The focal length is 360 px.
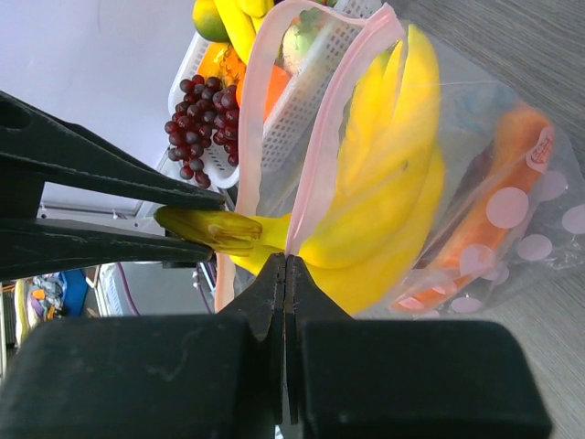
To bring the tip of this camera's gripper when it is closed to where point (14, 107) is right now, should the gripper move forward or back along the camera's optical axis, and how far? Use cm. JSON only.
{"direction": "back", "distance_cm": 5.0}

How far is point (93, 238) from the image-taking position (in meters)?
0.119

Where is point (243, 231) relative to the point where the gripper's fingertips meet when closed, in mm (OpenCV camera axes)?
(-19, -12, 7)

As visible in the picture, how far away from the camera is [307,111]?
48.3cm

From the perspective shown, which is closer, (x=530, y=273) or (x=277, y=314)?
(x=277, y=314)

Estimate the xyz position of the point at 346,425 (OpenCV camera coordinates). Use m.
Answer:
(0.004, 0.017, 0.030)

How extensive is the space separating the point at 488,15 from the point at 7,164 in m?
0.450

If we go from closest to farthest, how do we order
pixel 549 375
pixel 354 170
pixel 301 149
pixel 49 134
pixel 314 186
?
1. pixel 49 134
2. pixel 314 186
3. pixel 354 170
4. pixel 549 375
5. pixel 301 149

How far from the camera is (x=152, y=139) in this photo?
0.773m

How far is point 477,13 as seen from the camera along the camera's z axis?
387 mm

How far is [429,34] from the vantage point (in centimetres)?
42.3

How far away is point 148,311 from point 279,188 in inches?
18.55

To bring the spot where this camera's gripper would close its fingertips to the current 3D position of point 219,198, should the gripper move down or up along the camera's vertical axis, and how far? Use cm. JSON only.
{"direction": "up", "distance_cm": 2.7}

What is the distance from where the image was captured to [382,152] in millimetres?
182

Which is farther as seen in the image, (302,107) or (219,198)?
(302,107)

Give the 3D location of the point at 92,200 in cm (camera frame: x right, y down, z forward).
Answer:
(-45.4, -4.2, 80.2)

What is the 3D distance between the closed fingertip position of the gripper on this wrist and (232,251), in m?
0.026

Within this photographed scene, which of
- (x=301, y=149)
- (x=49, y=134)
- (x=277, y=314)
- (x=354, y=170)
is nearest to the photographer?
(x=277, y=314)

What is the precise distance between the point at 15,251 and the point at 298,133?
0.436 meters

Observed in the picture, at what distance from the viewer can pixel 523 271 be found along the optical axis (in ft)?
1.065

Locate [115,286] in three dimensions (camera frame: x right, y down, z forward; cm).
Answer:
(-46.2, 17.5, 92.2)

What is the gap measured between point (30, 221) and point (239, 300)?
7.3cm

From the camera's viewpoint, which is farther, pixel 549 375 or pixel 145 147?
pixel 145 147

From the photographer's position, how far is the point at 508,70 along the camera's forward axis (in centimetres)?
36.2

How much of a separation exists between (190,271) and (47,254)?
24.26 inches

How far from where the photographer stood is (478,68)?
37.2cm

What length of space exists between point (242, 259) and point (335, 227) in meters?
0.046
